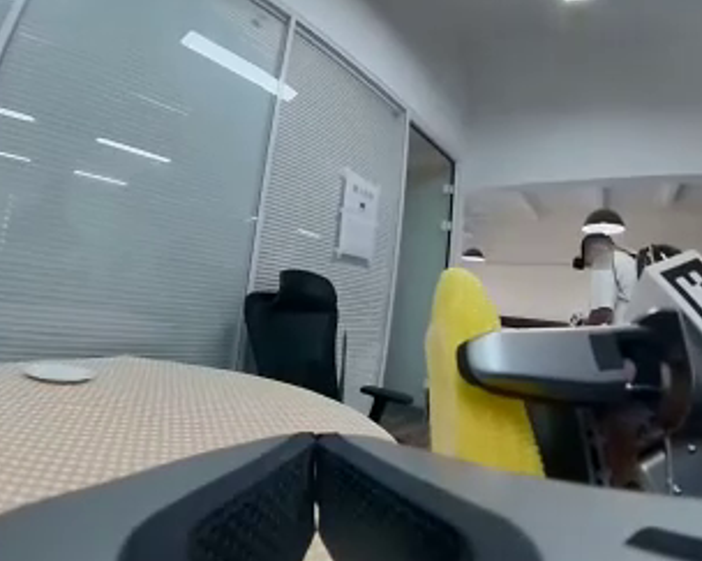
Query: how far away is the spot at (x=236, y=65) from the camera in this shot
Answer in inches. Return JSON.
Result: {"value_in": 49.3}
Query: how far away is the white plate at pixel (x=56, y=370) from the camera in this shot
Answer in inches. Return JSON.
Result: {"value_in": 25.5}
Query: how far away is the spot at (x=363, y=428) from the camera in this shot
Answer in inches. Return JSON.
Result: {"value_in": 29.5}
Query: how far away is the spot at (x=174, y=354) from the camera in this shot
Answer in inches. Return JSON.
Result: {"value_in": 45.9}
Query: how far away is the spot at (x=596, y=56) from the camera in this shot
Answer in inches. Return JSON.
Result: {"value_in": 94.6}
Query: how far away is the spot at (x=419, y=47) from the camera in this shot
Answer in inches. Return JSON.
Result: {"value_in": 95.3}
